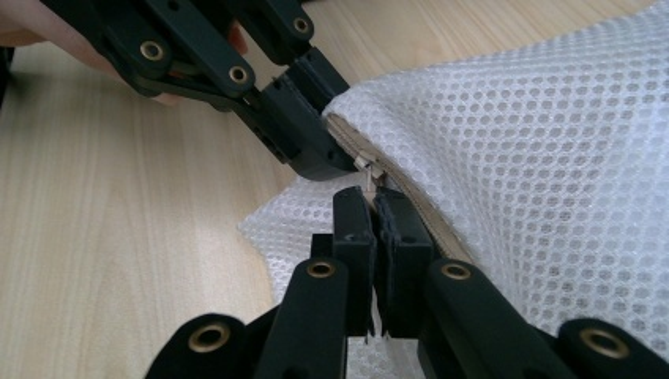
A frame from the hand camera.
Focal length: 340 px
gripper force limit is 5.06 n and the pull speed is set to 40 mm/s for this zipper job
Estimate the distance from the camera to the spot at pixel column 472, row 196. [meters] Number only. 0.100
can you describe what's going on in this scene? two black grippers are at a white mesh fabric item with a beige zipper, lying on a light wood-look surface. the lower one is at the zipper pull while the other is by the end of the zipper. part of a person's hand shows at the top left.
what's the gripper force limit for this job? 5.06 n
Which one is closer to the lens, the spot at pixel column 283, row 38 or the spot at pixel column 587, row 273, in this image? spot at pixel column 587, row 273
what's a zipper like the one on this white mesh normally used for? it's for opening and closing the fabric so things can go in or stay inside.
Quick one: how much further out is the spot at pixel column 261, row 226 than the zipper track at column 441, row 229? [meters] Number only. 0.050
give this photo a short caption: grippers working on a mesh bag's zipper
